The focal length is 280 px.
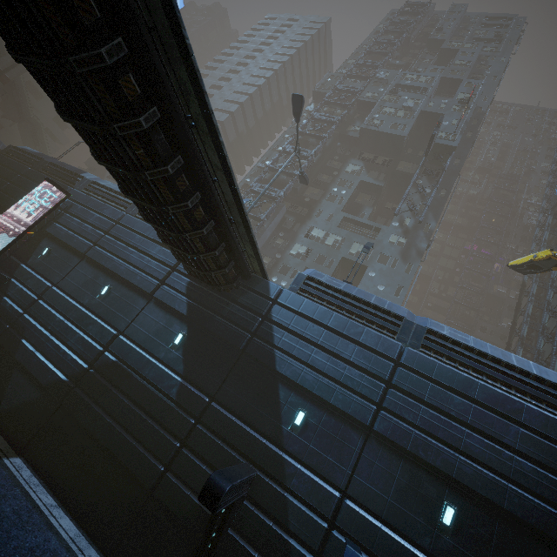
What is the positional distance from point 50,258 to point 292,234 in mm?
23059

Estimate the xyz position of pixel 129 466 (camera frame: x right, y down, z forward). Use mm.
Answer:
(-5786, 7305, 10797)

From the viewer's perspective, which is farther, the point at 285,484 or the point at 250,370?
the point at 250,370

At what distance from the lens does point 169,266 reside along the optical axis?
15.6 meters

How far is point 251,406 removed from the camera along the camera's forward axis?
37.6ft

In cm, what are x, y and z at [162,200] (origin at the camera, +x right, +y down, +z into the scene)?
(-363, -244, 871)

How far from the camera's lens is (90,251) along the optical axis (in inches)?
665

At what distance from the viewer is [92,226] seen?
18.3 m

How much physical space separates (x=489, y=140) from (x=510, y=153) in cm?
577

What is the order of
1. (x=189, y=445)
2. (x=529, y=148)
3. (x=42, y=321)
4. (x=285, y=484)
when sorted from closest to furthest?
(x=285, y=484) < (x=189, y=445) < (x=42, y=321) < (x=529, y=148)

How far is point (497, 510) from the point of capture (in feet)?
29.3

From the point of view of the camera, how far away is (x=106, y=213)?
18.4m

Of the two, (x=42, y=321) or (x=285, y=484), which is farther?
(x=42, y=321)

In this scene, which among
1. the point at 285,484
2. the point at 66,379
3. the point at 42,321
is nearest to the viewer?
the point at 285,484

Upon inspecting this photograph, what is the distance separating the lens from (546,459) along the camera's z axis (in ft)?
30.2

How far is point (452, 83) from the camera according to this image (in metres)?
43.1

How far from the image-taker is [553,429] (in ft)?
31.4

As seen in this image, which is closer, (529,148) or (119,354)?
(119,354)

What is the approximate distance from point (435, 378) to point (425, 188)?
30.2 meters

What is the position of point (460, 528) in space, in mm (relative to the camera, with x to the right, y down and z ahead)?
(5780, 7932, 8828)

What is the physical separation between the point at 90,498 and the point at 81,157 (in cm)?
9032

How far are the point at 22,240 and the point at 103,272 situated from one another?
272 inches

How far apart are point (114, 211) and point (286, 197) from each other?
2287 cm
